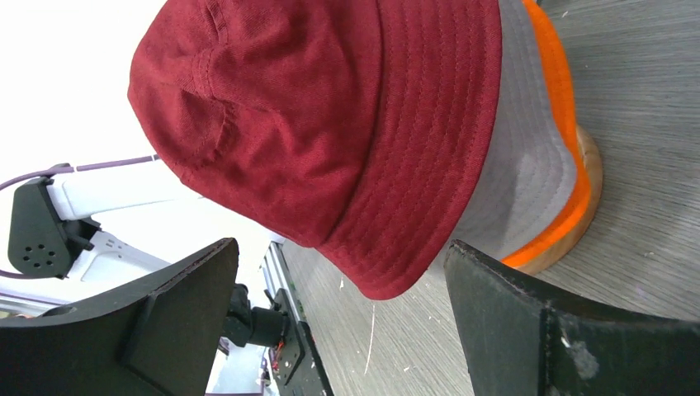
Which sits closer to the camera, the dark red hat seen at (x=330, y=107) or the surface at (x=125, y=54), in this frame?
dark red hat seen at (x=330, y=107)
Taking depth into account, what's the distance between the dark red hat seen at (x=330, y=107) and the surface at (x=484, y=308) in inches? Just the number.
4.4
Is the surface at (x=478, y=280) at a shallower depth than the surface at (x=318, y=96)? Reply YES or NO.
YES
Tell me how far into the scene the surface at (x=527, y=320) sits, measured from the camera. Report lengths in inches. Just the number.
3.2
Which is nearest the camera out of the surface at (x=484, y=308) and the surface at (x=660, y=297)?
surface at (x=484, y=308)
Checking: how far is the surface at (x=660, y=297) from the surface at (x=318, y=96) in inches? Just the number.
8.8
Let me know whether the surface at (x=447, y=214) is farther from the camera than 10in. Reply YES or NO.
NO
